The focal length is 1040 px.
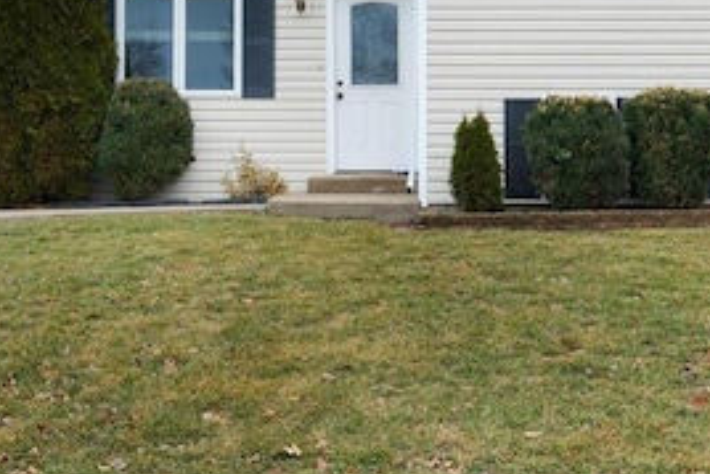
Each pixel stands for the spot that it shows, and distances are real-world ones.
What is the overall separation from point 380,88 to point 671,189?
375cm

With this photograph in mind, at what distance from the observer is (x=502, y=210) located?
9.58 m

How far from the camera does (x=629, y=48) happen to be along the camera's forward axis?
10483 millimetres

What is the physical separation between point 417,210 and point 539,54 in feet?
7.65

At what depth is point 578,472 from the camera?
4298 millimetres

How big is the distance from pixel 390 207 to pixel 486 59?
2122 mm

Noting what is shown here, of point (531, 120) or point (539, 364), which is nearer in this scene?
point (539, 364)

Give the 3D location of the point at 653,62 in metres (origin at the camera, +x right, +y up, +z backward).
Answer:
(3.07, 1.80, -10.48)

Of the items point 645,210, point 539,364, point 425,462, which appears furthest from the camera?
point 645,210

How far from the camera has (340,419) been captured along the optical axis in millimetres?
4882

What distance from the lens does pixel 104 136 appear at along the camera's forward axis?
11594 mm

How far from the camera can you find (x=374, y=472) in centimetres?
434

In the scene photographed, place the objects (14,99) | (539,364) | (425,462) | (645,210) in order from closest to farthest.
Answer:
(425,462), (539,364), (645,210), (14,99)

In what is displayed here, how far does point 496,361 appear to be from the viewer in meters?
5.62

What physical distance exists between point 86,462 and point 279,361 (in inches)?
52.7

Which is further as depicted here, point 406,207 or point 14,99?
point 14,99

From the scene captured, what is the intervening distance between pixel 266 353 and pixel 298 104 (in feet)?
21.6

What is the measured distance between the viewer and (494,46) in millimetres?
10580

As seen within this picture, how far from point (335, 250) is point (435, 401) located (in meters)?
3.09

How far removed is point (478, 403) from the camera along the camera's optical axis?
507 cm

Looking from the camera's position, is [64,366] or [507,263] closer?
[64,366]

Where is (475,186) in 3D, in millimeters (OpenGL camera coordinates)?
(1113, 466, -9489)

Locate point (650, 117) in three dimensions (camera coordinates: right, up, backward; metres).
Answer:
(2.79, 1.13, -9.64)
